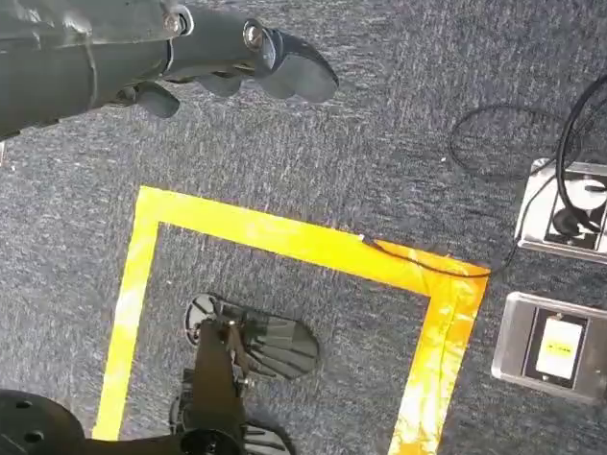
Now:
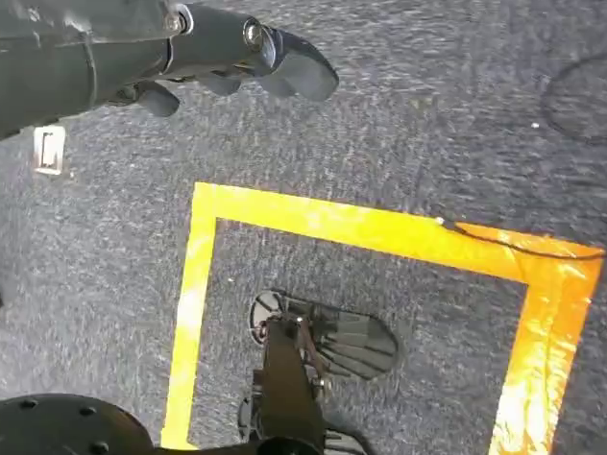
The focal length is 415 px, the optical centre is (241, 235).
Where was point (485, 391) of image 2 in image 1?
[391, 390]
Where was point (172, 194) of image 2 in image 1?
[116, 195]
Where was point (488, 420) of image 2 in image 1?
[392, 416]
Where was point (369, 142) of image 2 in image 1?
[304, 161]
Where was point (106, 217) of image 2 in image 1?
[47, 214]
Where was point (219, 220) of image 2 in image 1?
[161, 224]
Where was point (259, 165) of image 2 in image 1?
[203, 174]
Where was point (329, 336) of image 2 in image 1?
[259, 339]
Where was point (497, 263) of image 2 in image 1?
[406, 277]
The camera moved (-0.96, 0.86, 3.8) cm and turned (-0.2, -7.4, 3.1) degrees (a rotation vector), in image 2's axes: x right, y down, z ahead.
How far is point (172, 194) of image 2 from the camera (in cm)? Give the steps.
Same point in image 1: (116, 195)
Lens distortion: small
With the camera's turn undone = (116, 195) rotated by (0.2, 7.4, -3.1) degrees = (171, 200)
Disparity in y = 200 − 194 = 6 px, too small to triangulate
Depth by eye ≈ 79.8 cm
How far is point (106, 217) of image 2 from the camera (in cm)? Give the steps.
Same point in image 1: (47, 214)
Lens distortion: small
With the camera's turn undone = (47, 214) rotated by (0.2, 7.4, -3.1) degrees = (108, 222)
Disparity in y = 222 − 217 = 5 px, too small to triangulate
Depth by eye ≈ 89.7 cm
